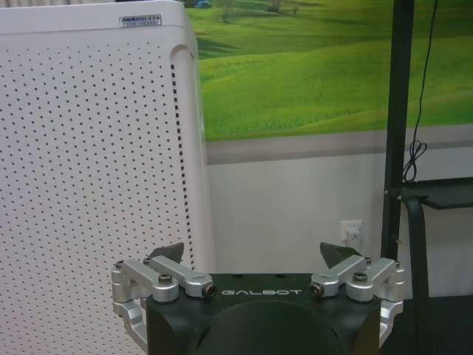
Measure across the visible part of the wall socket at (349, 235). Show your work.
Actual span ≈ 7.8 cm
Opposite edges: (341, 235), (362, 235)
Span in the image = 362 - 341 = 21 px
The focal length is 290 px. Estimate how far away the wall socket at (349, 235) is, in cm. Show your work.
Depth = focal length · actual span / span in the image = 290 · 7.8 / 21 = 107.7 cm
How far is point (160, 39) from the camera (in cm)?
48.9
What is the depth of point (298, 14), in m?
0.958
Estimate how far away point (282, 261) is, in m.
1.157
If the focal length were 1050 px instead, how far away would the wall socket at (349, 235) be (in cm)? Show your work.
Depth = focal length · actual span / span in the image = 1050 · 7.8 / 21 = 390.0 cm
